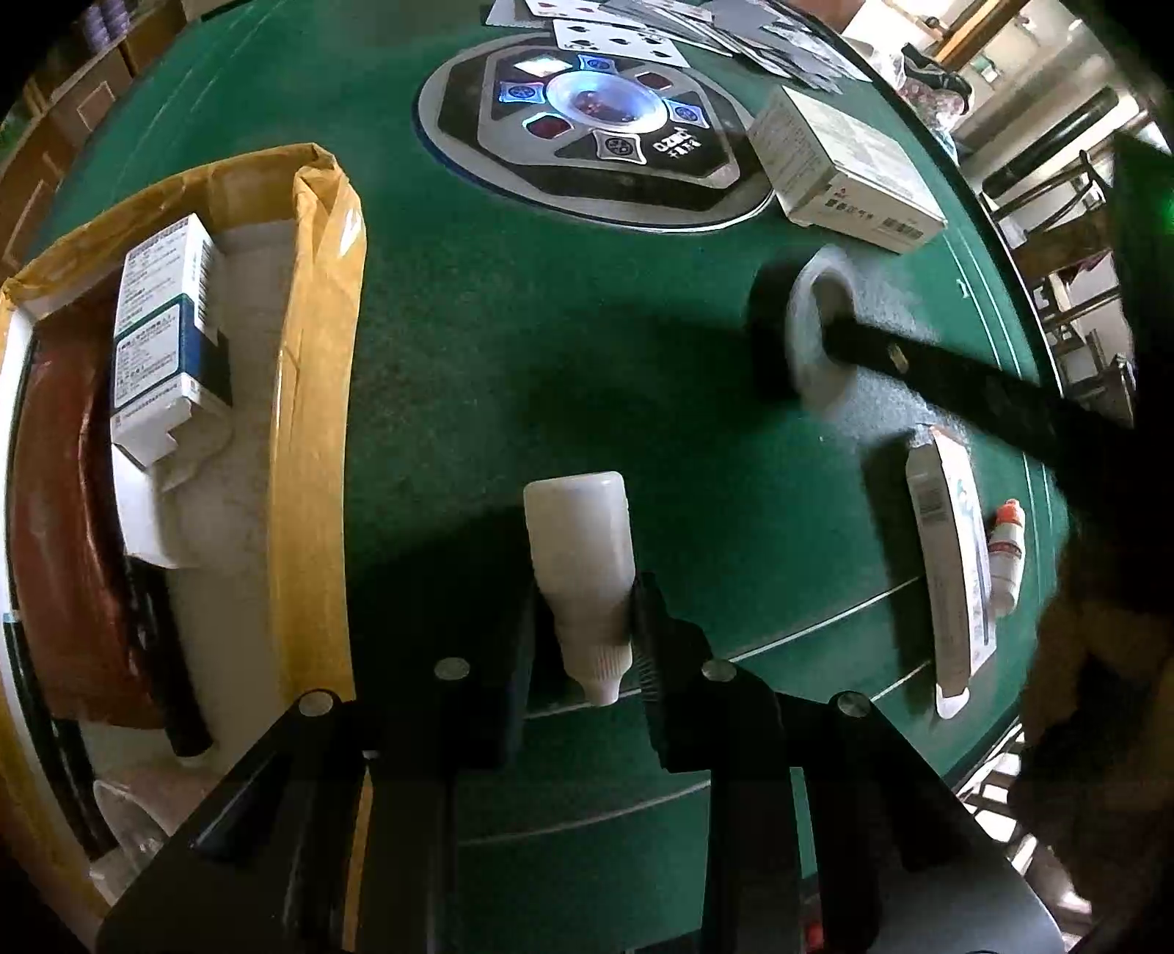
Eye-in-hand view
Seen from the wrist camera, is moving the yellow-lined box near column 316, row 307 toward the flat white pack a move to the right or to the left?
Right
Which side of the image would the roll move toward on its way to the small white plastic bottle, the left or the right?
Left
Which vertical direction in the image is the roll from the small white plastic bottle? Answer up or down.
Up
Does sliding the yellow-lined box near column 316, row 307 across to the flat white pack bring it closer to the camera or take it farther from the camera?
Farther
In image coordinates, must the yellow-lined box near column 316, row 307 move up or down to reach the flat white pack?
Down
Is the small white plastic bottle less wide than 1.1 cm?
No
